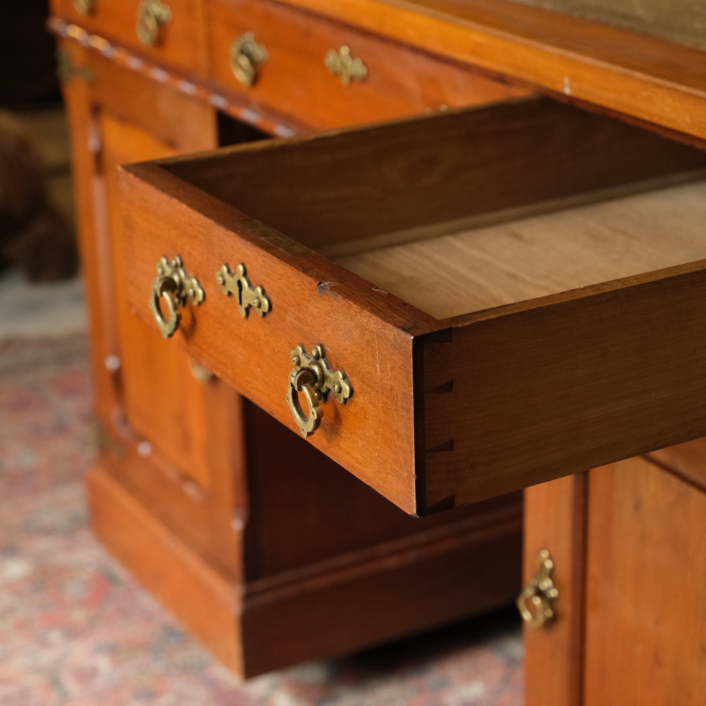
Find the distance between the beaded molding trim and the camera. 2.2 m
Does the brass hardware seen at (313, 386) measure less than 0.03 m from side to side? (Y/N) N
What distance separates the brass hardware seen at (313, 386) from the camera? 1.3 m
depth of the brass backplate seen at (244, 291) 1.3 m
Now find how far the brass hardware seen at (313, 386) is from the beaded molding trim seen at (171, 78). 1.0 m
